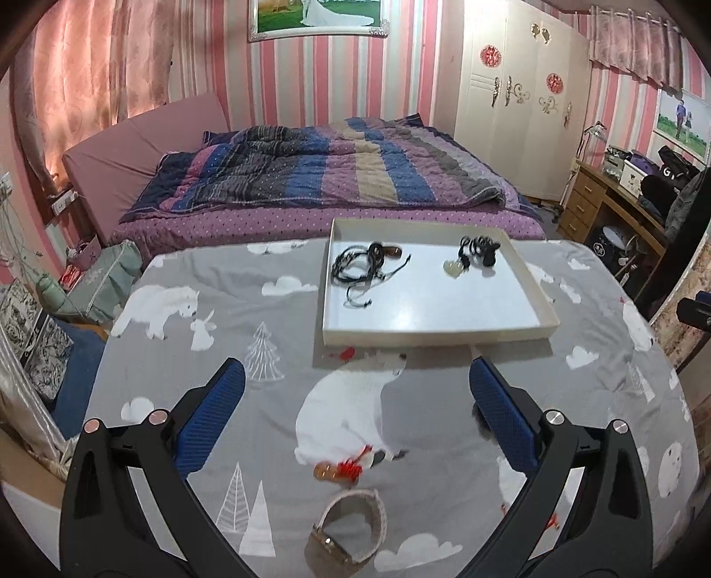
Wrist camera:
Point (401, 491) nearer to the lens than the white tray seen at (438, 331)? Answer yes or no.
yes
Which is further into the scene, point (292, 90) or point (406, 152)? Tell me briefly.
It's point (292, 90).
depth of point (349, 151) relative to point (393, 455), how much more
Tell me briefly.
Looks like 1.3 m.
